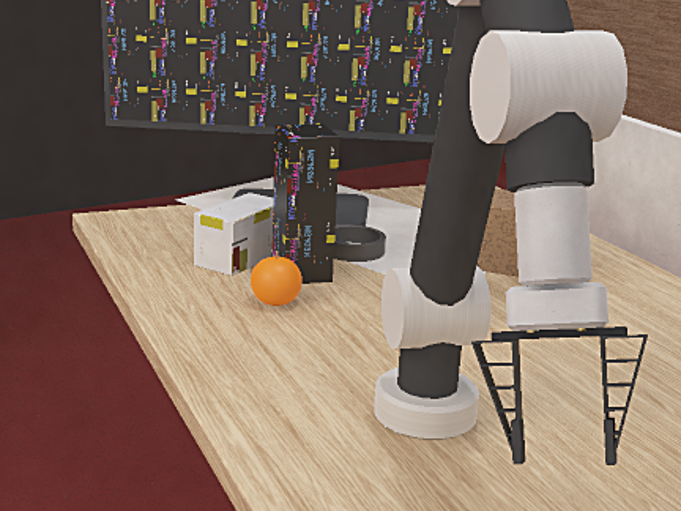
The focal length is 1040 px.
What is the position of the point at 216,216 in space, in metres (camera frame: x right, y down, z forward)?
(-0.163, -0.051, 1.360)

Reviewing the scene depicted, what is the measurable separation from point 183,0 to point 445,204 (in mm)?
810

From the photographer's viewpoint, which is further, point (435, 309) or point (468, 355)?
point (468, 355)

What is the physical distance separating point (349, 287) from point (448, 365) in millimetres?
384

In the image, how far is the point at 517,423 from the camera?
722mm

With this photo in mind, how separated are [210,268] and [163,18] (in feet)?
1.395

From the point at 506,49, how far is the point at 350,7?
34.45 inches

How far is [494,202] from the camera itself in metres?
1.413

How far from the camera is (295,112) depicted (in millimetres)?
1595

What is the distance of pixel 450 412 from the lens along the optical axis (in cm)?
96.8

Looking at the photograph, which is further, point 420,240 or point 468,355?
point 468,355

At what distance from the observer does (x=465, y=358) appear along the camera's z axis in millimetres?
1156

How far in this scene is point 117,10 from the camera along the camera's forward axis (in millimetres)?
1560

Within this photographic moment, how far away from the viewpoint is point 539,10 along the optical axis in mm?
732

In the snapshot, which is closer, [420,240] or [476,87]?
[476,87]

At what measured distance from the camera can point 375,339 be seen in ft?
3.913

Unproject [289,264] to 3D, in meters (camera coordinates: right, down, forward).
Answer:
(-0.062, 0.011, 1.259)
